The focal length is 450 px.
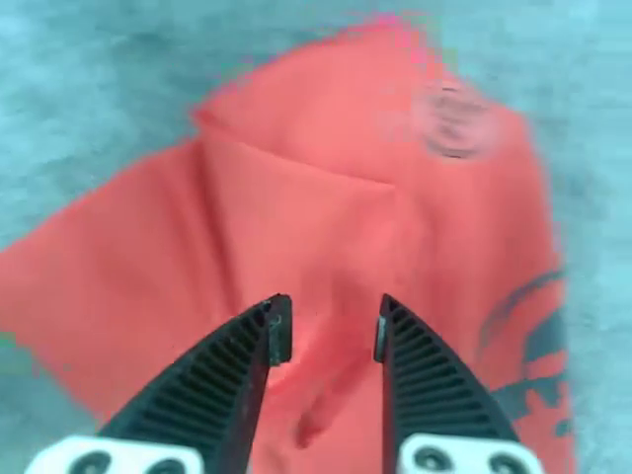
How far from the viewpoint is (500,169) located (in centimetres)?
18.5

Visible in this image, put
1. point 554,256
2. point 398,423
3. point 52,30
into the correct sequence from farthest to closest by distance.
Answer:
point 554,256, point 52,30, point 398,423

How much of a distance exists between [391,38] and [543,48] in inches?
2.33

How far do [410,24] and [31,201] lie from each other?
0.159 metres

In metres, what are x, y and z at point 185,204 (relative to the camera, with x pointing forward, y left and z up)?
(0.177, 0.050, 0.011)

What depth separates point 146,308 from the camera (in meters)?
0.183

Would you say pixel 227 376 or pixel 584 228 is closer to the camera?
pixel 227 376

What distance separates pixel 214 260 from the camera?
18.3 cm

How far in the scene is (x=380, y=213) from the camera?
0.596 ft

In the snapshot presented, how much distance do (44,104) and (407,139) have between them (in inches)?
5.37

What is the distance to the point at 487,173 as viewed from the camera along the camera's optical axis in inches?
7.27

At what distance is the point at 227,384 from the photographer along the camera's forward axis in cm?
9.5

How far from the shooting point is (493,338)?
0.683 feet

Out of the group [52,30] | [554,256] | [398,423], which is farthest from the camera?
[554,256]

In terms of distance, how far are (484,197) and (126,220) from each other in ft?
0.473

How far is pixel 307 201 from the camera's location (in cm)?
17.8

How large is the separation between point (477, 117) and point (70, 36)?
153mm

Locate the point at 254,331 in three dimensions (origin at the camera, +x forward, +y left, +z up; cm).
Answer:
(11.7, 1.5, -2.5)

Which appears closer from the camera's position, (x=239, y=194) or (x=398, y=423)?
(x=398, y=423)

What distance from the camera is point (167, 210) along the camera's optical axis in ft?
0.579

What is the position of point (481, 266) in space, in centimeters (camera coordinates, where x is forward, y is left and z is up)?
(19.6, -7.4, -1.4)

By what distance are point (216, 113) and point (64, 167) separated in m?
0.062
